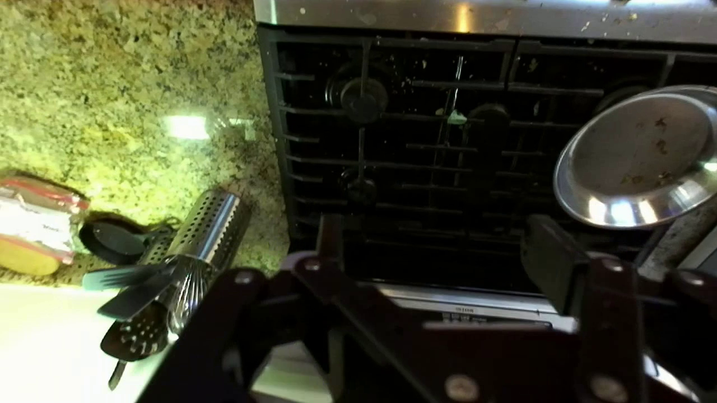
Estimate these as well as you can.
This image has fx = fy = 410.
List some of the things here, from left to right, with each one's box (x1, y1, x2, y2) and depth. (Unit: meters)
- plastic food bag: [0, 174, 89, 275]; 0.874 m
- small black pan: [78, 218, 173, 265]; 0.963 m
- black slotted spoon: [100, 301, 168, 390]; 0.757 m
- perforated metal utensil holder: [138, 233, 176, 308]; 0.890 m
- perforated metal utensil holder: [167, 189, 251, 271]; 0.786 m
- black gas stove: [258, 26, 717, 293]; 0.709 m
- silver metal pan: [553, 86, 717, 229]; 0.666 m

